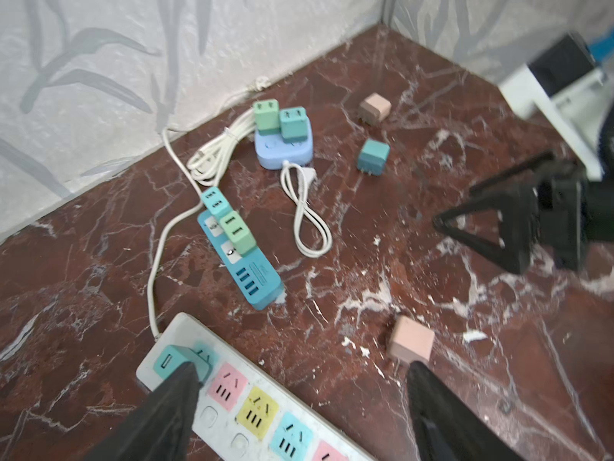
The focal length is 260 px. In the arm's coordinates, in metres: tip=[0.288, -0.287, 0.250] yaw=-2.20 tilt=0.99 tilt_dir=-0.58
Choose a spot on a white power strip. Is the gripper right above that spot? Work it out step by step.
White power strip: at (228, 437)
Going straight down, the gripper lands at: (317, 386)
Offset right in the image ≈ -0.092 m
Offset up in the image ≈ -0.041 m
Image right, in the arm's axes = (cos(yaw), sin(yaw)) = (cos(-2.20), sin(-2.20)) = (-0.589, -0.808)
Image up, in the arm's axes = (-sin(yaw), cos(yaw)) = (0.808, -0.589)
Move = offset right × image right + offset up × image up = -0.092 × (-0.589, -0.808) + (-0.041) × (0.808, -0.589) = (0.021, 0.098) m
New position = tip + move = (0.288, -0.287) + (0.021, 0.098) = (0.309, -0.189) m
Distance to move = √(0.021² + 0.098²) = 0.100 m
Lined up (within 0.02 m)? 0.100 ≥ 0.02, so no
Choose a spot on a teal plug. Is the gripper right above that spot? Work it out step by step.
Teal plug: at (294, 120)
Going straight down, the gripper lands at: (317, 386)
Offset right in the image ≈ -0.020 m
Offset up in the image ≈ 0.334 m
Image right, in the arm's axes = (cos(yaw), sin(yaw)) = (cos(-2.20), sin(-2.20)) = (-0.589, -0.808)
Image up, in the arm's axes = (-sin(yaw), cos(yaw)) = (0.808, -0.589)
Move = offset right × image right + offset up × image up = -0.020 × (-0.589, -0.808) + 0.334 × (0.808, -0.589) = (0.282, -0.181) m
New position = tip + move = (0.288, -0.287) + (0.282, -0.181) = (0.570, -0.468) m
Distance to move = √(0.282² + (-0.181)²) = 0.335 m
Lined up (within 0.02 m)? 0.335 ≥ 0.02, so no
